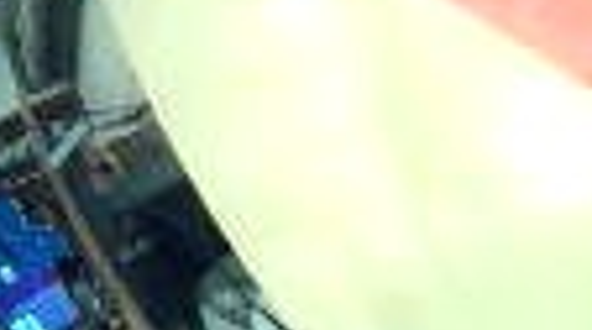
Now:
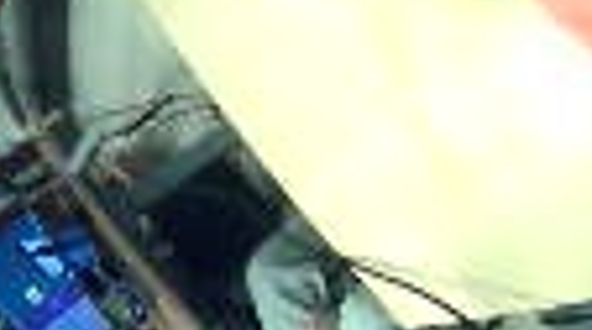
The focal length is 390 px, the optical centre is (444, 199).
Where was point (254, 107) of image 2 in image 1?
[206, 170]
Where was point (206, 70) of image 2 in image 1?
[163, 119]
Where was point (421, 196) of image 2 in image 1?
[371, 308]
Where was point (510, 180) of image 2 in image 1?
[468, 323]
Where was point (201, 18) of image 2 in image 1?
[157, 64]
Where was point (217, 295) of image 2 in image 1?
[182, 301]
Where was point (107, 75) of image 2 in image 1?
[107, 65]
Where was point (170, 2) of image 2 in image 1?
[131, 38]
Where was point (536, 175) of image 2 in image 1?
[497, 326]
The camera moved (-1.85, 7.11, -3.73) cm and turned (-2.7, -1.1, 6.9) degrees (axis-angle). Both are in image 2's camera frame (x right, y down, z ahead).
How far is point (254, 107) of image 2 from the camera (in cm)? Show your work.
Same point in image 1: (206, 170)
Lens distortion: too large to triangulate
Depth by eye ≈ 33.7 cm
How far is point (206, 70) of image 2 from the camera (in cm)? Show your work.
Same point in image 1: (163, 119)
Lens distortion: too large to triangulate
Depth by eye ≈ 33.9 cm
